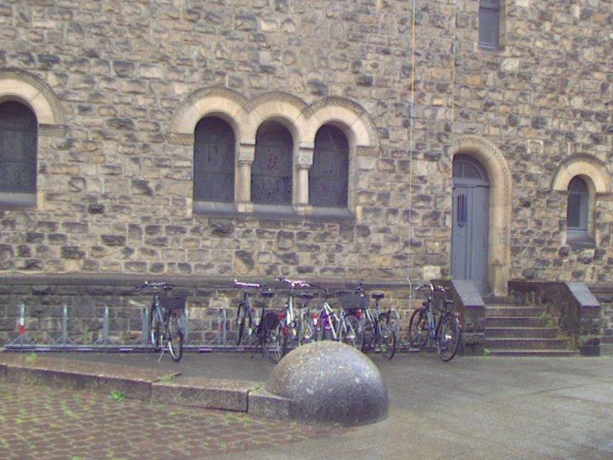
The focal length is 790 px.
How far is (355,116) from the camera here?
13.8 metres

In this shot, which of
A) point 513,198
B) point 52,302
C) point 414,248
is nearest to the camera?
point 52,302

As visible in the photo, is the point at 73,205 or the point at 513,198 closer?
the point at 73,205

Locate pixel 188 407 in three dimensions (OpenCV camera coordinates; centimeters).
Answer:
(-117, 170, 772)

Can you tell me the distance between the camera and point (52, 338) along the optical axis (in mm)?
11934

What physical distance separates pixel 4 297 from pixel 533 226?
1010cm

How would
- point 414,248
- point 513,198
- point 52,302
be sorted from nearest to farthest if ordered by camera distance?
point 52,302 → point 414,248 → point 513,198

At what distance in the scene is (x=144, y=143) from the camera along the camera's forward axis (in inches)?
495

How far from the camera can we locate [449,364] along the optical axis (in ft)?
38.8

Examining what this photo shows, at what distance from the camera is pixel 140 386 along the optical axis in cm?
805

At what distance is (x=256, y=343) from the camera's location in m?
11.7

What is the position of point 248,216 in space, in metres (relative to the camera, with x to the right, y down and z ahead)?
(-0.97, -0.21, 13.06)

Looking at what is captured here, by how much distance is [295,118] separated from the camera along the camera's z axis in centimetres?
1348

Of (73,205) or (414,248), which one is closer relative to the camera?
(73,205)

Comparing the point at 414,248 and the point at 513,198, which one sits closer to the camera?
the point at 414,248

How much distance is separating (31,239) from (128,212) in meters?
1.54

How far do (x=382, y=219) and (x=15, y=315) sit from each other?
6.27 metres

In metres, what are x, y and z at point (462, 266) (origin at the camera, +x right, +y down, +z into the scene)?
(3.11, 0.70, 15.83)

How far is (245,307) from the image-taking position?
39.7ft

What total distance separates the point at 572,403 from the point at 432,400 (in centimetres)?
157

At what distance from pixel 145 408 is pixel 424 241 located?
764 cm

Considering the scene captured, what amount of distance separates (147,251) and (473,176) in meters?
6.91

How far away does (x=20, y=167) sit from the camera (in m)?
12.4
